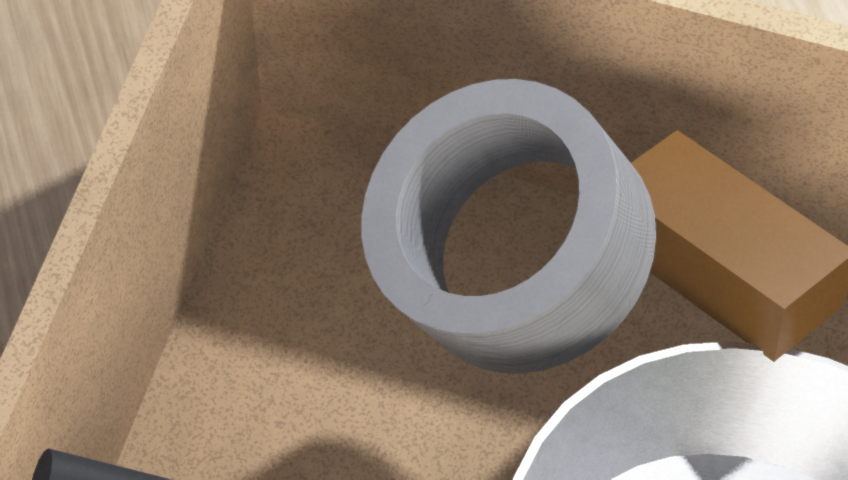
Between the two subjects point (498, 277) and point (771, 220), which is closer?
point (771, 220)

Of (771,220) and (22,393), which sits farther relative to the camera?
(771,220)

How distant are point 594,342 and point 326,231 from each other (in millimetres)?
213

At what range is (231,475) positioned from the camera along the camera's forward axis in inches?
40.85

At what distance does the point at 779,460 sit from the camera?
0.951 meters

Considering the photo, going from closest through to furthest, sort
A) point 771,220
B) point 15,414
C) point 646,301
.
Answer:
point 15,414 < point 771,220 < point 646,301

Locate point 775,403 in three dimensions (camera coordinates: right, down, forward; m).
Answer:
(0.140, 0.065, 0.940)

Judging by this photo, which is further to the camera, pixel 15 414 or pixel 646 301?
pixel 646 301

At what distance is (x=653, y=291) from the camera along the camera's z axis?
3.554 ft

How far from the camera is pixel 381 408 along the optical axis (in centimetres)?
105.4

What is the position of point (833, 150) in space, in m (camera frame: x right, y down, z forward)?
(0.175, -0.038, 1.010)

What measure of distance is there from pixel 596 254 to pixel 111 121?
0.655 feet

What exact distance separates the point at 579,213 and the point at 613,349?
0.614 feet

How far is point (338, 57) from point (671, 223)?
20.6 cm

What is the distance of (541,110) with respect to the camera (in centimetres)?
91.6

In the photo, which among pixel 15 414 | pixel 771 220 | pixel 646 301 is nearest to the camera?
pixel 15 414

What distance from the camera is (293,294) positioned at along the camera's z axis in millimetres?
1082

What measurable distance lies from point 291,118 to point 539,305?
0.910 feet

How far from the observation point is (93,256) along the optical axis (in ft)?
3.009

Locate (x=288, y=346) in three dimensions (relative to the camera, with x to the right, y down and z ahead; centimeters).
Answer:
(-6.1, 4.8, 106.9)

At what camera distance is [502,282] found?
1.085m

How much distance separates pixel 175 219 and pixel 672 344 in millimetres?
231

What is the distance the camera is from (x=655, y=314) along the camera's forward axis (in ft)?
3.535
